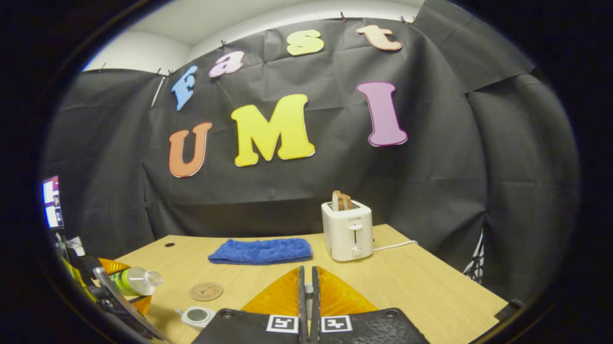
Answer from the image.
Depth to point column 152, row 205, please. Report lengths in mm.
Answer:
813
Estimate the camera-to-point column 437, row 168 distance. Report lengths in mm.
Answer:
547
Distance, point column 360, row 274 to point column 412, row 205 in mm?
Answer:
384
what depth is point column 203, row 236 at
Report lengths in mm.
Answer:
760
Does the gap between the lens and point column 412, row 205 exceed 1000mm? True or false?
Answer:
false
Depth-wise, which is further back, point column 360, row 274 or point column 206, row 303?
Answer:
point column 360, row 274
